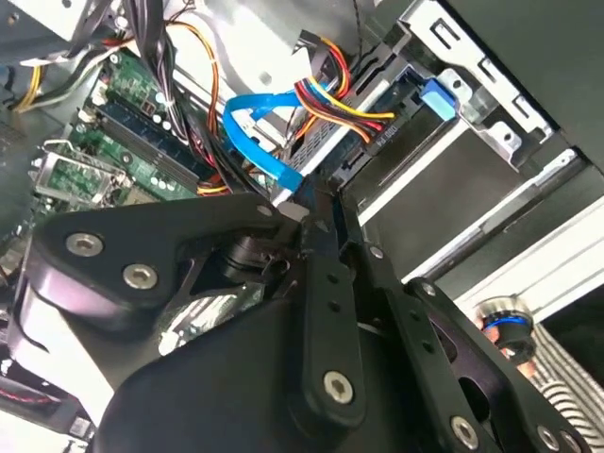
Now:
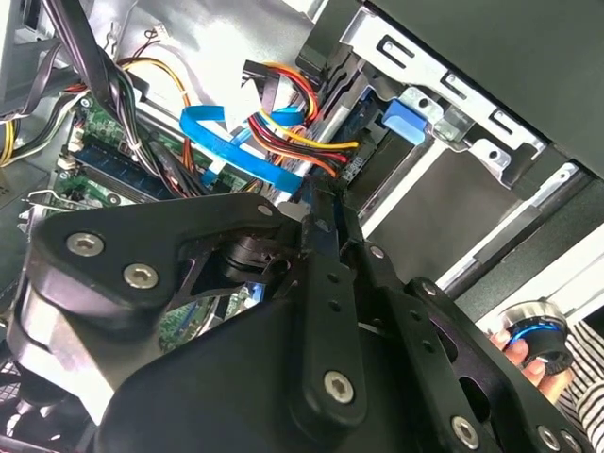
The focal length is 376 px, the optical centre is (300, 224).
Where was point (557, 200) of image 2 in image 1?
[556, 181]
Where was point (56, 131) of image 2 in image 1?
[79, 84]
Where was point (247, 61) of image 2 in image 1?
[303, 31]
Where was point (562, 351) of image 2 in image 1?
[526, 342]
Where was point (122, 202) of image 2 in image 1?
[134, 161]
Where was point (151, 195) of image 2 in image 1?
[168, 155]
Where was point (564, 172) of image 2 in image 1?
[565, 157]
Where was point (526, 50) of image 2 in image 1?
[551, 46]
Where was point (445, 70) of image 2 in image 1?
[483, 55]
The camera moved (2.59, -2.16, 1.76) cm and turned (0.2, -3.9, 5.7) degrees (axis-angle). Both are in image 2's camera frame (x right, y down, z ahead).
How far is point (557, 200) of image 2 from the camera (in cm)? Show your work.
Same point in image 1: (556, 181)
Lens distortion: small
Without the rotation = (556, 181) rotated by (-0.2, 3.9, -5.7) degrees = (589, 152)
Shift in y = 152 - 200 = -48 px
Pixels from centre = 152 - 224 = -72 px
Depth = (focal length · move down - pixels from centre · move ahead) / shift = (376 · (-2.16) - (-72) · 1.76) / (-48) = (-812.16 - (-126.72)) / (-48) = -685.44 / (-48) = 14.3 cm
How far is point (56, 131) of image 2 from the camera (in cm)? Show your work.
Same point in image 1: (79, 84)
Lens distortion: small
Without the rotation = (79, 84) rotated by (-0.2, 3.9, -5.7) degrees = (100, 111)
Shift in x = 100 - 56 = 44 px
Pixels from centre = 100 - 300 = -200 px
Depth = (focal length · move right - pixels from centre · move ahead) / shift = (376 · 2.59 - (-200) · 1.76) / 44 = (973.84 - (-352)) / 44 = 1325.84 / 44 = 30.1 cm
